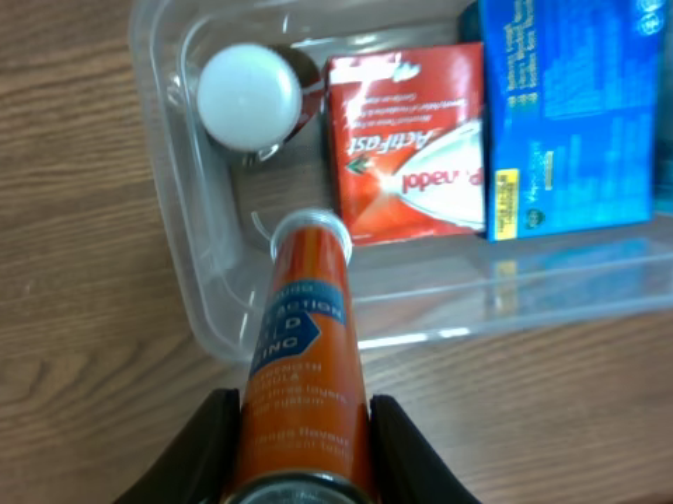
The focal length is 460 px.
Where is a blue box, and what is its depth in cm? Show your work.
Pixel: (571, 48)
Endpoints: (491, 120), (654, 120)
Apparent size = 654 - 491 = 163 px
Real size ≈ 7.6 cm
Depth = focal length * real size / apparent size = 460 * 7.6 / 163 = 21.4 cm
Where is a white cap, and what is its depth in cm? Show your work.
Pixel: (250, 90)
Endpoints: (250, 44), (250, 151)
Apparent size = 151 - 44 = 107 px
Real size ≈ 2.9 cm
Depth = focal length * real size / apparent size = 460 * 2.9 / 107 = 12.5 cm
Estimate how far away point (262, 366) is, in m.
0.095
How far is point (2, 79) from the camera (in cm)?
23.2
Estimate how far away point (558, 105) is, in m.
0.207
